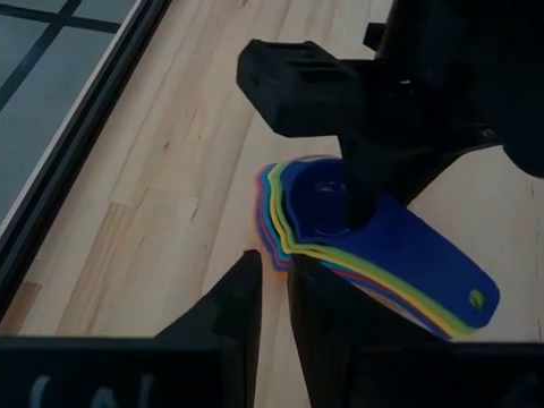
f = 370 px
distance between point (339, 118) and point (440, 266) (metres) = 0.117
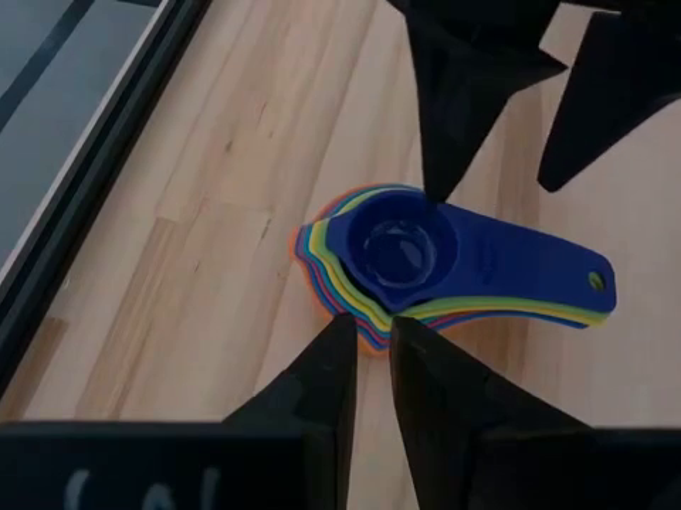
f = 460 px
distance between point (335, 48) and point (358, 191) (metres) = 0.183
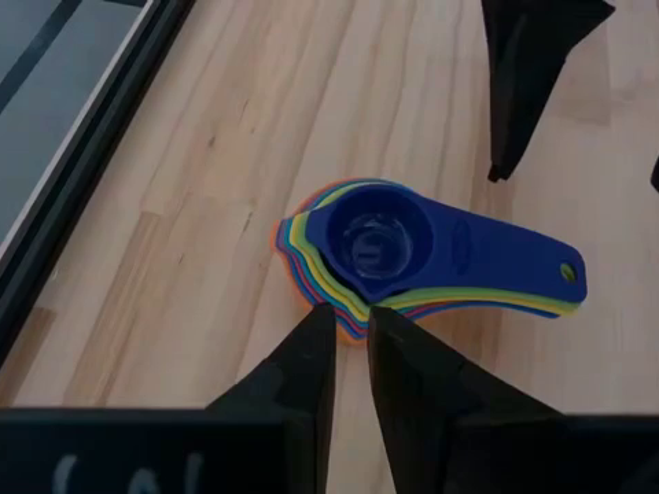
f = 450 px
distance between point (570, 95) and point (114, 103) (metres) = 0.334
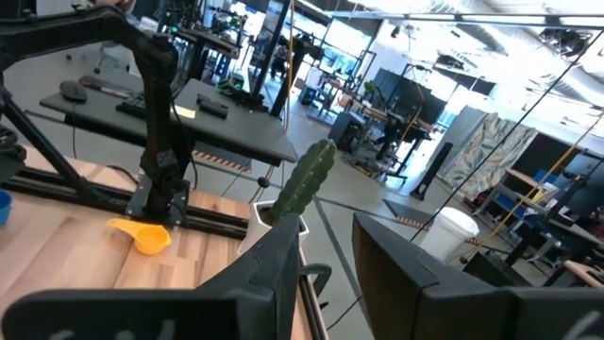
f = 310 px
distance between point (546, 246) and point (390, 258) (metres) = 5.037
